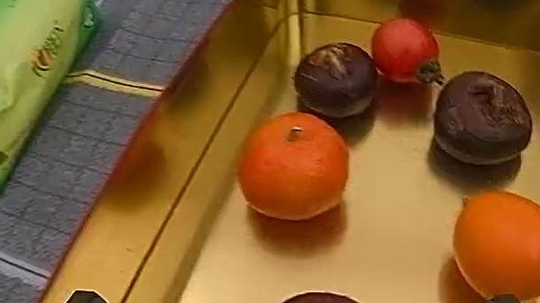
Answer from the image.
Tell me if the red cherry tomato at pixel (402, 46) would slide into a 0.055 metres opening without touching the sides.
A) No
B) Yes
B
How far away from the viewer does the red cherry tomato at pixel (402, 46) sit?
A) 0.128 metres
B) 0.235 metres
B
